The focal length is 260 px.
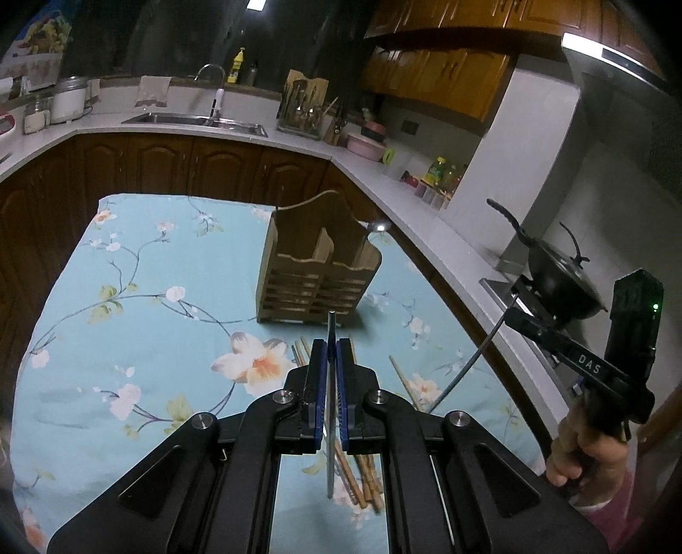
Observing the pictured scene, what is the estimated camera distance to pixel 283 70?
4.500 ft

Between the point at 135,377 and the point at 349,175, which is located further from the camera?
the point at 349,175

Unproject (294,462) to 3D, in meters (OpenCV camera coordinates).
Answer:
(-0.035, 0.191, 0.226)

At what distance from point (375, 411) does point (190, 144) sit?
1341mm

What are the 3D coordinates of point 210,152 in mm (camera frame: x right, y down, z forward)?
(-568, -614, 1075)

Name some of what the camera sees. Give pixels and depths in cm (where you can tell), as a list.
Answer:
- wooden utensil holder [318, 273]: 33.0 cm
- sink [196, 120]
- floral tablecloth [141, 307]: 29.5 cm
- black wok [559, 273]
- spoon [380, 226]: 36.4 cm
- thin metal utensil handle [329, 409]

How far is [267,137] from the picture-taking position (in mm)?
1197

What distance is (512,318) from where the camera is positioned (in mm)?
188

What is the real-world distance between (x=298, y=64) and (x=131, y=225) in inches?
67.11

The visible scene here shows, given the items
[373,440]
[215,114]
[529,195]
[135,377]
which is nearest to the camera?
[373,440]

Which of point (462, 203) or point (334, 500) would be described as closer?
point (334, 500)

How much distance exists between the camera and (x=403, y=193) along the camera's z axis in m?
1.122

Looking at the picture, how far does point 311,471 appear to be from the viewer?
0.728ft

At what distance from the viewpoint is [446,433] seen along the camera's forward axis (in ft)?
0.199

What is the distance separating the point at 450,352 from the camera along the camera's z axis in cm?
45.0

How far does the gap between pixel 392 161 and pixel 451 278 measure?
0.908m

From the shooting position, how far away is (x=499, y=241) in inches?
30.42

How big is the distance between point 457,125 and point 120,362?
1.624m
